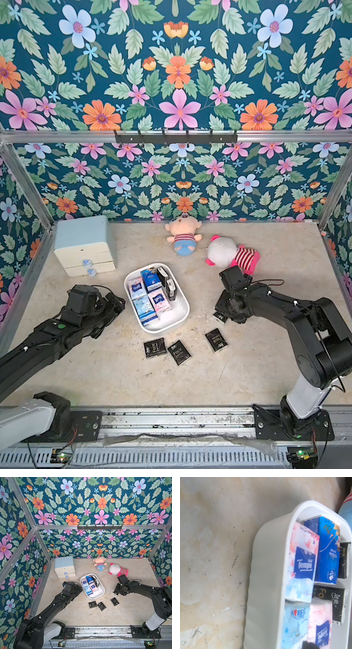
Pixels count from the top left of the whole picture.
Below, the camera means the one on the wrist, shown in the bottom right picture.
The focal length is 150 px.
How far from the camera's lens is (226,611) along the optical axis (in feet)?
0.56

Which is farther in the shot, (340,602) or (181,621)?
(340,602)

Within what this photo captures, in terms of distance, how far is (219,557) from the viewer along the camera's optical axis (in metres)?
0.16

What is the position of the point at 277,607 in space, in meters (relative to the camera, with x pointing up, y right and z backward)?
(-0.037, 0.009, -0.139)

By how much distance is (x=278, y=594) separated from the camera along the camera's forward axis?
0.14 metres

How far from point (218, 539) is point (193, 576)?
1.83 inches

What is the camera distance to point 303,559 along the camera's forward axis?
0.532ft

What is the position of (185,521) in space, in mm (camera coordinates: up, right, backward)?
(38, -78, -137)

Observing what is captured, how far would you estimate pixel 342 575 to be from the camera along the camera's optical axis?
0.746 ft

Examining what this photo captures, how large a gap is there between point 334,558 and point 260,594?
0.344 feet

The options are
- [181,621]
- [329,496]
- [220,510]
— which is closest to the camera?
[181,621]

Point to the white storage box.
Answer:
(263, 592)

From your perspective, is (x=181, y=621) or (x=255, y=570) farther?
(x=255, y=570)

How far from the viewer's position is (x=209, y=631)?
15.7 centimetres

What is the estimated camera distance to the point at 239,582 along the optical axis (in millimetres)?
183

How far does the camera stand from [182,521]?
13.4 centimetres

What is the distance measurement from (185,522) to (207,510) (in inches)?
1.04

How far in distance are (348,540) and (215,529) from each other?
0.628ft
